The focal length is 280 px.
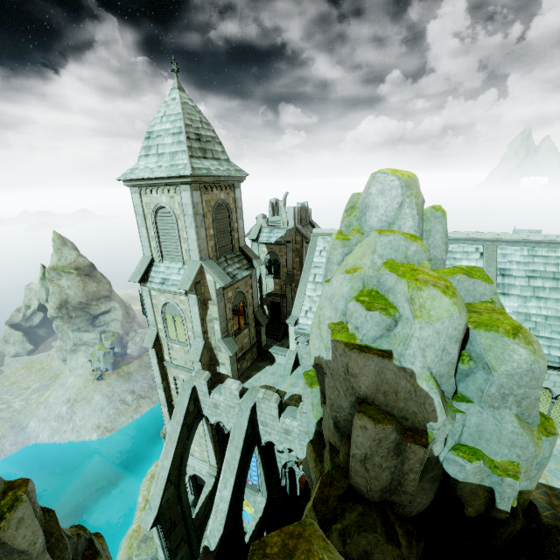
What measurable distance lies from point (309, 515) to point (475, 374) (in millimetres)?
7055

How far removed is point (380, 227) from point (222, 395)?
41.9 ft

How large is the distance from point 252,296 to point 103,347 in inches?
2175

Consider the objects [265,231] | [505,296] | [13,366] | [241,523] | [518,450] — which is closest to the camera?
[518,450]

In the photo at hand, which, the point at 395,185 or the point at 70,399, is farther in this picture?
the point at 70,399

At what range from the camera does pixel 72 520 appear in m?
42.0

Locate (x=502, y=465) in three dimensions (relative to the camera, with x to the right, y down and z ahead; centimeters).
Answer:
(690, 576, 867)

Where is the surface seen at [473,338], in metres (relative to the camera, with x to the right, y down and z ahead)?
(5.86, 1.76, 8.47)

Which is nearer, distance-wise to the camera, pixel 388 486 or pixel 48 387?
pixel 388 486

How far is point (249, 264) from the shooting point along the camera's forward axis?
2031cm

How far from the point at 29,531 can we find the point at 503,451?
1149 centimetres

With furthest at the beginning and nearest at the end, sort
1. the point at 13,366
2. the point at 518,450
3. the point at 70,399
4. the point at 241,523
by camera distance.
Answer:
the point at 13,366
the point at 70,399
the point at 241,523
the point at 518,450

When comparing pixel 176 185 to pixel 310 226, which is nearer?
pixel 176 185

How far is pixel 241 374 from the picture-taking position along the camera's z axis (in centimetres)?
2075

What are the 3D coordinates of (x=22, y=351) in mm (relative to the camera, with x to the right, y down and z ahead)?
(-62121, 17191, 67500)

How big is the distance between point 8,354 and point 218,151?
3259 inches

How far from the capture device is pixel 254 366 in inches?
854

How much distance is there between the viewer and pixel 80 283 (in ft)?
204

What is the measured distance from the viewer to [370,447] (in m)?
7.84

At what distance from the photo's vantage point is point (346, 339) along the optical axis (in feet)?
28.7

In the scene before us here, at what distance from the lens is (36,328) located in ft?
235

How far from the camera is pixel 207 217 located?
55.6 feet

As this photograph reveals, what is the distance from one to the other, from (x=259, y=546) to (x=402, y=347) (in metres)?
6.01
